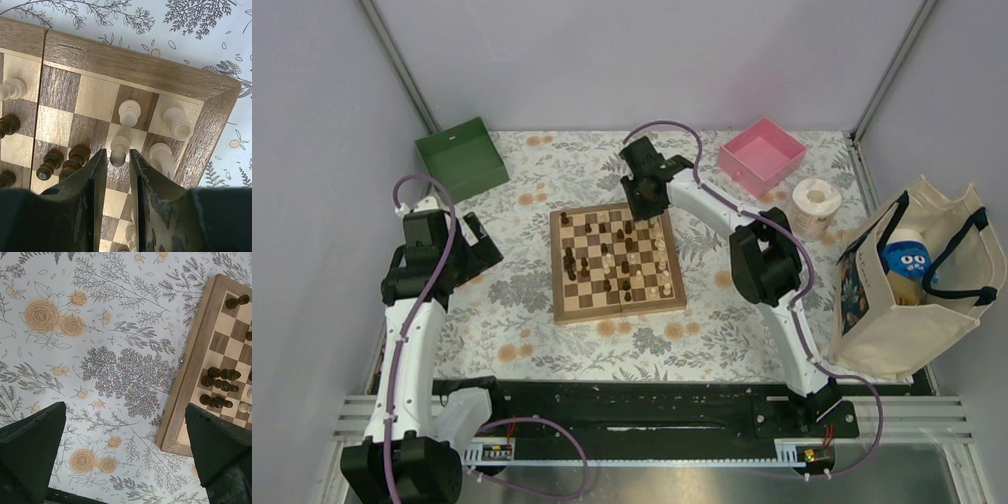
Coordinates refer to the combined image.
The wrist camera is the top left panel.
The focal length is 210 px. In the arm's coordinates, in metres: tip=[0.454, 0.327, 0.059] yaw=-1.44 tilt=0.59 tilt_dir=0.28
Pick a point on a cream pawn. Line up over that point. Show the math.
Cream pawn: at (118, 148)
Where the gripper would land: (116, 154)
Gap right in the image ~ 0.002 m
Gap up in the image ~ 0.007 m
Image right, in the arm's axes = (cos(yaw), sin(yaw)) = (cos(-1.44), sin(-1.44)) = (0.130, -0.991)
Image up, in the arm's axes = (-sin(yaw), cos(yaw)) = (0.991, 0.130)
Move = gap right * image right + gap up * image up = 0.002 * (0.130, -0.991) + 0.007 * (0.991, 0.130) = (0.007, -0.001) m
Goal = tip + move = (0.454, 0.327) + (0.007, -0.001) = (0.461, 0.326) m
Length of the move = sqrt(0.007**2 + (-0.001)**2) = 0.007 m
Lined up before moving (within 0.02 m)? 0.007 < 0.02, so yes
